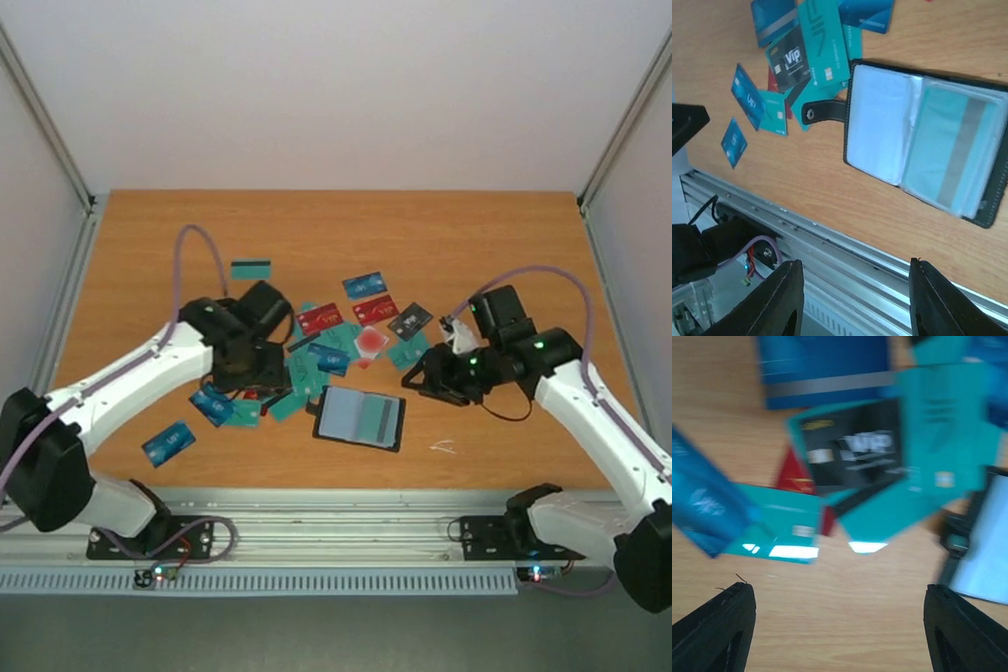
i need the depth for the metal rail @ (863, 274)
About 341 mm.
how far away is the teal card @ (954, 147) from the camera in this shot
About 213 mm.
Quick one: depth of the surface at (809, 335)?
About 468 mm.
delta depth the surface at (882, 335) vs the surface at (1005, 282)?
About 117 mm.
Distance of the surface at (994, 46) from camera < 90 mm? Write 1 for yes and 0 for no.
0
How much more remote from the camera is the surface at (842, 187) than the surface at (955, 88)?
About 127 mm.
